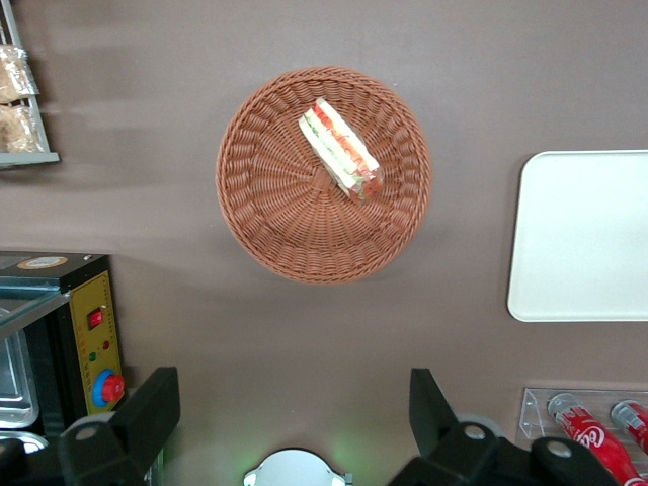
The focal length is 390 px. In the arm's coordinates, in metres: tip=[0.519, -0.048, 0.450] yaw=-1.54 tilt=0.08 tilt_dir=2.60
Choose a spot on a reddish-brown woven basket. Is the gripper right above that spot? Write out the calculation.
Reddish-brown woven basket: at (287, 212)
Where the gripper would land: (330, 214)
Offset right in the image ~ -0.065 m
Offset up in the image ~ 0.004 m
Image right, in the arm's axes = (cos(yaw), sin(yaw)) = (cos(-1.54), sin(-1.54)) = (0.031, -1.000)
Image up, in the arm's axes = (-sin(yaw), cos(yaw)) = (1.000, 0.031)
Move = offset right * image right + offset up * image up = -0.065 * (0.031, -1.000) + 0.004 * (1.000, 0.031) = (0.002, 0.065) m
Goal = tip + move = (0.519, -0.048) + (0.002, 0.065) = (0.521, 0.017) m
Distance to move = sqrt(0.002**2 + 0.065**2) = 0.065 m
Lined up (within 0.02 m)? 0.065 >= 0.02, so no
